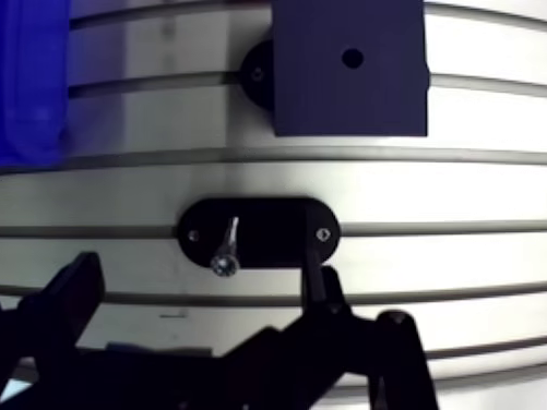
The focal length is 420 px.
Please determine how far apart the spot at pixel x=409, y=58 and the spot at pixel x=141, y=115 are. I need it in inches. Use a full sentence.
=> The real-world distance between the spot at pixel x=409, y=58 and the spot at pixel x=141, y=115 is approximately 6.8 in.
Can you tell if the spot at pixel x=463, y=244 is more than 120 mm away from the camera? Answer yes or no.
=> yes
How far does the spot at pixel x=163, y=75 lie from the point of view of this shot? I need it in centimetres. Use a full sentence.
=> The estimated depth of the spot at pixel x=163, y=75 from the camera is 25.8 cm.
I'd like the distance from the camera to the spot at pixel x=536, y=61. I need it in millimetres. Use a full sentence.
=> The estimated depth of the spot at pixel x=536, y=61 from the camera is 245 mm.
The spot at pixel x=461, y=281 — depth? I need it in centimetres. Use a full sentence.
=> Along the camera's viewing axis, the spot at pixel x=461, y=281 is 27.7 cm out.
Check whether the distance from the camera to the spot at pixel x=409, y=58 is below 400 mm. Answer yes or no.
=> yes
